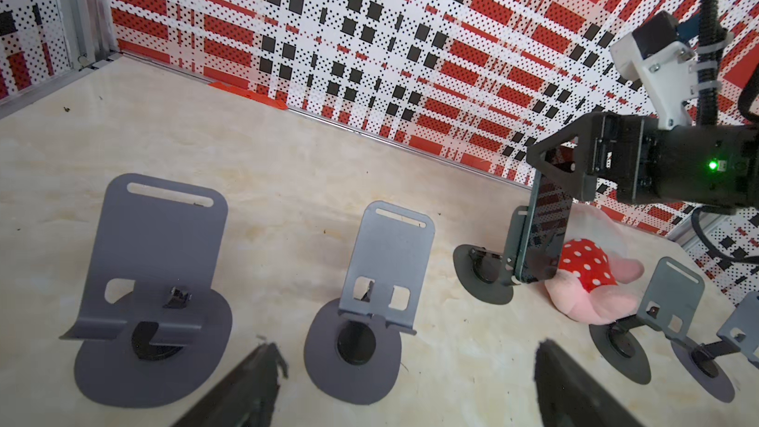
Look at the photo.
Input: Taking min over x of the image's centre point and the pink plush toy, which would be picked, the object or the centre?
Output: the centre
Input: After a vertical flip of this frame, where would the grey phone stand at (155, 338) appear: right or left?
Output: left
Input: To tow the pink plush toy toward the nearer side edge of the picture, do you pull it right?
Output: yes
